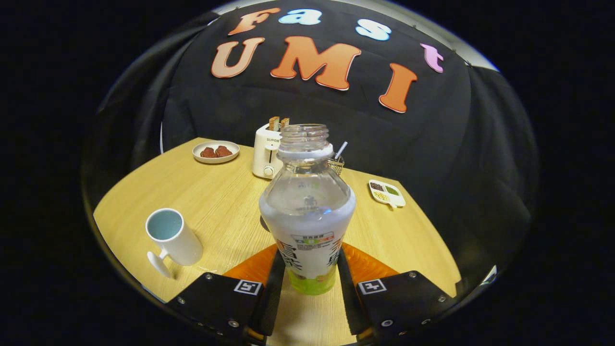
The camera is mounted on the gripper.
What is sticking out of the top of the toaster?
Slices of bread are in the toaster, poking out of its top.

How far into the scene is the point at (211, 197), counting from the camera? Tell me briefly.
33.3 cm, roughly.

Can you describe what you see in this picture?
My gripper is at a clear plastic bottle on a light wooden table that also holds a mug, a toaster and a couple of dishes, with a black cloth and colorful letters behind.

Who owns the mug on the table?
I can't tell from the image who owns it.

